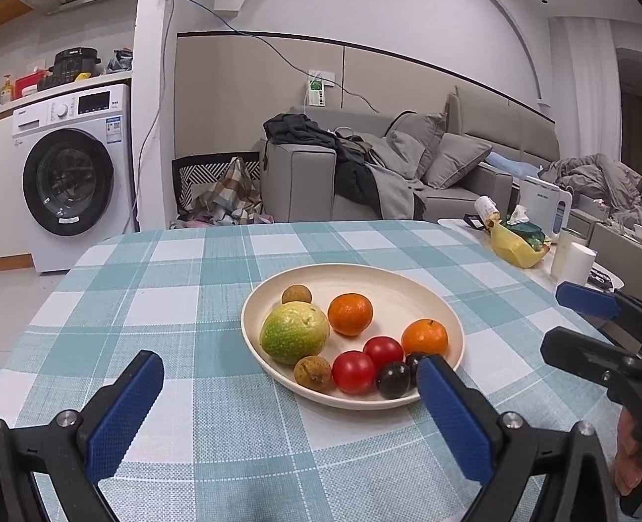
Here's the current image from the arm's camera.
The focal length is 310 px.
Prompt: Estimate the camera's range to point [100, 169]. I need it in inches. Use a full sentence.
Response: The distance from the camera to point [100, 169] is 37.0 inches.

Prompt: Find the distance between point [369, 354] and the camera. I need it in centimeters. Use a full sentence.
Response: The distance between the lens and point [369, 354] is 21.7 centimeters.

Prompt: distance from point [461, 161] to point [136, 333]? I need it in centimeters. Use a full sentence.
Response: The estimated distance from point [136, 333] to point [461, 161] is 170.1 centimeters.

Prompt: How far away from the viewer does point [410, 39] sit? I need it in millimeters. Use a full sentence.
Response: The distance between the lens and point [410, 39] is 1675 millimeters.

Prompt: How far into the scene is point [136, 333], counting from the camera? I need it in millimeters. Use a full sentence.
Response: In camera coordinates, point [136, 333] has a depth of 240 millimeters.

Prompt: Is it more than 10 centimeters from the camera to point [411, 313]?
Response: yes

